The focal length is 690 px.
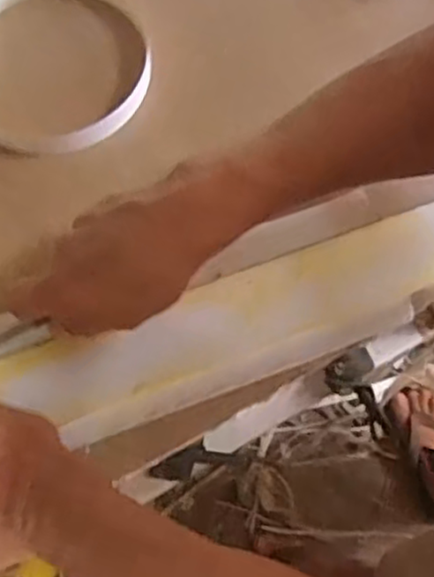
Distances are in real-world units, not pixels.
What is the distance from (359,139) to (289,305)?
0.491ft

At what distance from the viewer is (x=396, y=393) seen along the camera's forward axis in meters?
1.198

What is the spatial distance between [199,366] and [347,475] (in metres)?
0.853

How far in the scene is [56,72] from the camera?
1.509ft

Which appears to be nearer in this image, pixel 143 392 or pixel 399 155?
pixel 399 155

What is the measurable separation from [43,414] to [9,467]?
42mm

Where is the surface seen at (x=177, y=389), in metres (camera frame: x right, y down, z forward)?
(-0.024, 0.061, 0.426)

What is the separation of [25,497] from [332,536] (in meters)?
0.904

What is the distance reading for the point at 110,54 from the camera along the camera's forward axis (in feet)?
1.550

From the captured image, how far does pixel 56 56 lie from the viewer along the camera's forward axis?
0.462 meters

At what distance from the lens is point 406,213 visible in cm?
44.6

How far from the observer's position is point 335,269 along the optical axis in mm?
438

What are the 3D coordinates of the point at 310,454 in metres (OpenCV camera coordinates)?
(0.159, 0.280, 1.197)

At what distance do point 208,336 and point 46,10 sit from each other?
0.826 feet

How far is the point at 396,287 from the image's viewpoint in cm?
44.1

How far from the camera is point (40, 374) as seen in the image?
1.348 ft

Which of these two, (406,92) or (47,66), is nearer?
(406,92)

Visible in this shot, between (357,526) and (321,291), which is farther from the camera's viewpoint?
(357,526)

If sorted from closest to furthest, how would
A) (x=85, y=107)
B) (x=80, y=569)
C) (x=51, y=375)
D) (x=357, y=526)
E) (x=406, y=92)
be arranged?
(x=406, y=92) → (x=80, y=569) → (x=51, y=375) → (x=85, y=107) → (x=357, y=526)

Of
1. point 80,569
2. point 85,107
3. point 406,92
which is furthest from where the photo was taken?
point 85,107

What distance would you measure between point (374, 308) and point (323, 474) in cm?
81.8

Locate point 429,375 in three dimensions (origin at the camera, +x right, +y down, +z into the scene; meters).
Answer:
(0.369, 0.150, 1.214)

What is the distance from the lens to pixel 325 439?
1.200 m
